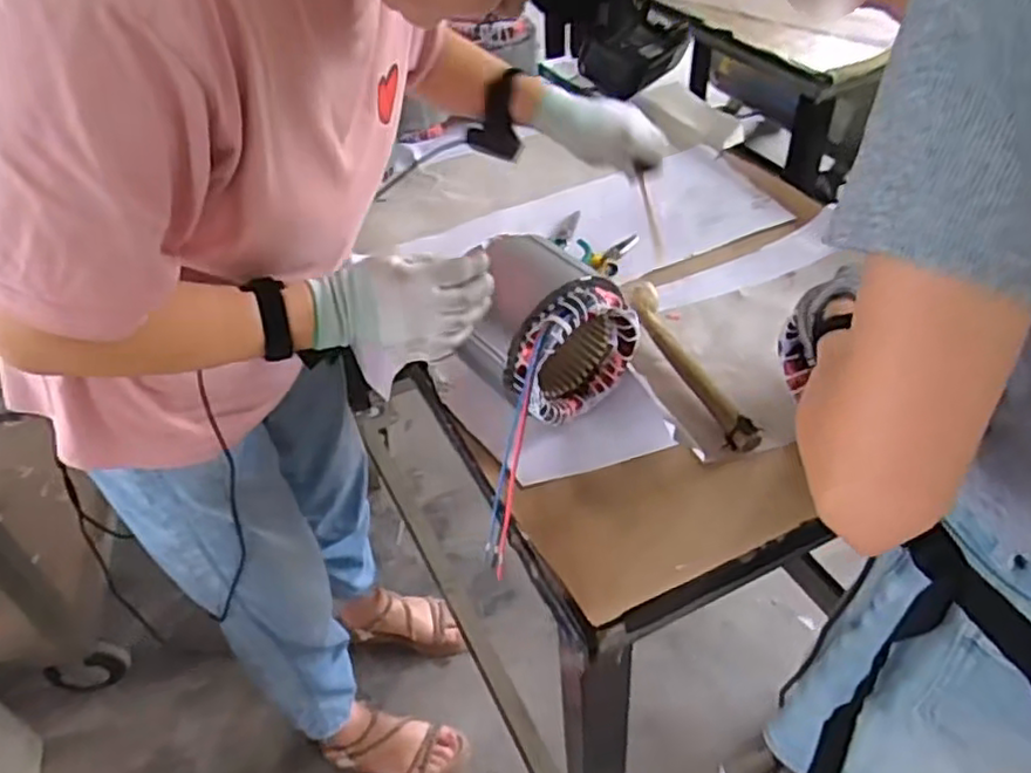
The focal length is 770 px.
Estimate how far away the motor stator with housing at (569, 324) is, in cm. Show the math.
Edge pixels: (485, 245), (637, 345)
True size ≈ 18.8 cm
Apparent size = √((637 − 485)² + (345 − 245)²) = 182 px
Depth = focal length × true size ÷ apparent size = 770 × 18.8 ÷ 182 = 79.5 cm
